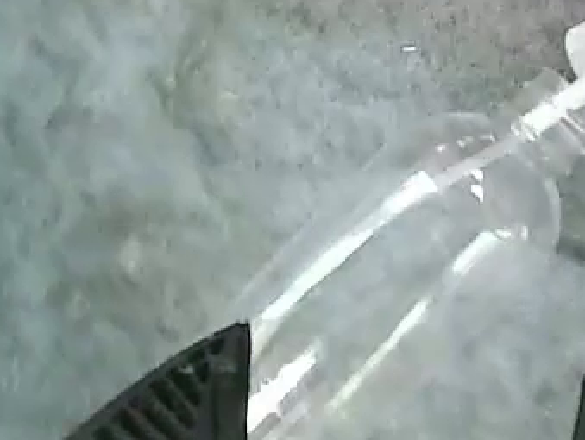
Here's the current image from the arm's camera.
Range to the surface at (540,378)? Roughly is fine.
19 cm
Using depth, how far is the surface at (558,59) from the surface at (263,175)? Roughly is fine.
8 cm
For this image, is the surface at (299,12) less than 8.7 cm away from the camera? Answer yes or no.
no
